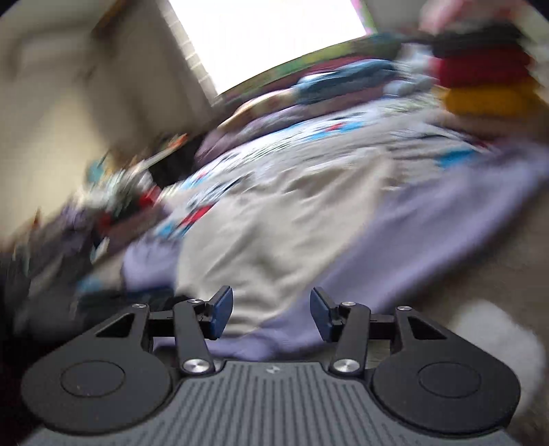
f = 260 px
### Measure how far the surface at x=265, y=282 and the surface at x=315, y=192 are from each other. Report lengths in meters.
0.175

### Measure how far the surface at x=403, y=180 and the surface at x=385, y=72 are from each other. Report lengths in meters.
1.099

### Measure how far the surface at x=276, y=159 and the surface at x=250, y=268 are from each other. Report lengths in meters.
0.479

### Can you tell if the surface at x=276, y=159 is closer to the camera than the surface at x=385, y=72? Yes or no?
Yes

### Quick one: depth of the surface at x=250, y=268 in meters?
0.264

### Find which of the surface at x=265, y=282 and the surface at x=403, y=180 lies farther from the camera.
surface at x=403, y=180

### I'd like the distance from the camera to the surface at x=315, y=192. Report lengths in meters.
0.359

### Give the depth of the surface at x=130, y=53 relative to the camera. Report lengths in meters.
1.716

